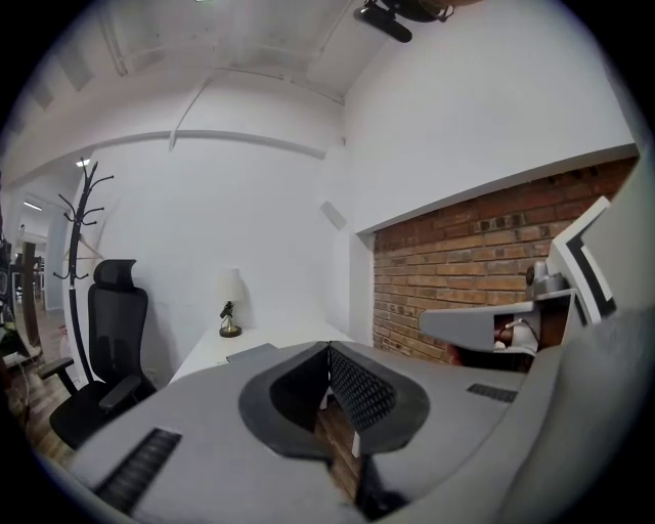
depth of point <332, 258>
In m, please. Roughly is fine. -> 1.21 m.
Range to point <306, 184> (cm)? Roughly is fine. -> 119 cm.
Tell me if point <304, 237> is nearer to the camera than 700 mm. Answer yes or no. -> No.
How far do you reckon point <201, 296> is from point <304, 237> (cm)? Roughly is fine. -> 81 cm.
